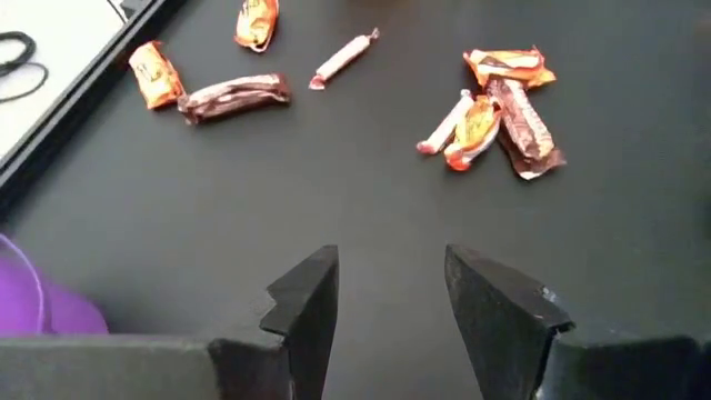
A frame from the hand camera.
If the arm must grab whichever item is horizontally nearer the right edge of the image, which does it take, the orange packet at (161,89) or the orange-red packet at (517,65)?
The orange-red packet

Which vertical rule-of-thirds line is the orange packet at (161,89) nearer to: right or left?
Left

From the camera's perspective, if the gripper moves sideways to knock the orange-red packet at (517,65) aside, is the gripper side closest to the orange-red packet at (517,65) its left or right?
Right

